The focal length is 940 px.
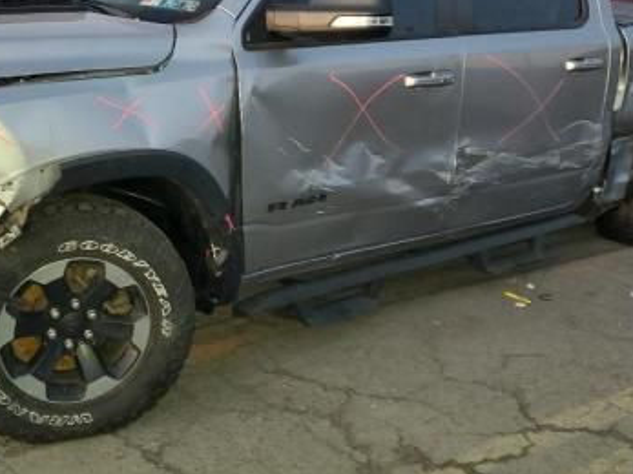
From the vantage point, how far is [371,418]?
3.59 metres

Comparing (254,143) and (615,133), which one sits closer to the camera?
(254,143)

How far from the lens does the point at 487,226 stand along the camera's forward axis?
4551mm

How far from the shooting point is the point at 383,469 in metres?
3.24

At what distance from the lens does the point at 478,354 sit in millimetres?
4201

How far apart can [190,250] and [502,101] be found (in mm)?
1651

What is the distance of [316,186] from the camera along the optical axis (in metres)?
3.65

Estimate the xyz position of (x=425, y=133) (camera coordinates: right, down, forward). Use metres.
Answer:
(0.46, -0.44, 3.99)

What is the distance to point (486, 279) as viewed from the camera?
16.8 ft

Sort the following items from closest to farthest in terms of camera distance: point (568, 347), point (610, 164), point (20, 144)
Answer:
point (20, 144)
point (568, 347)
point (610, 164)

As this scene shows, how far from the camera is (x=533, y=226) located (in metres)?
4.85

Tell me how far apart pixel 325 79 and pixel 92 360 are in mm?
1343

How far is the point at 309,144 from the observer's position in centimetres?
357

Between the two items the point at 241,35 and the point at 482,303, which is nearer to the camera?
the point at 241,35

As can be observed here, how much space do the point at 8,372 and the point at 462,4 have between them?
245 cm

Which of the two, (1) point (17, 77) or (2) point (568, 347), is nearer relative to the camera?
(1) point (17, 77)

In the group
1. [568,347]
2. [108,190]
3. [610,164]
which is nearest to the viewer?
[108,190]

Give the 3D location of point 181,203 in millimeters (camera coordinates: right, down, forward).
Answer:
(-481, -120, 3323)

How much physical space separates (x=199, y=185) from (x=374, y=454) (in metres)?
1.11

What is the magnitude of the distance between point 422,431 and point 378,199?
949 mm

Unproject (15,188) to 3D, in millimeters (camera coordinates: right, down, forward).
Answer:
(-903, -144, 2762)

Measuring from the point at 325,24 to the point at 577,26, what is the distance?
1910 mm

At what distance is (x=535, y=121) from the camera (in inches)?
176
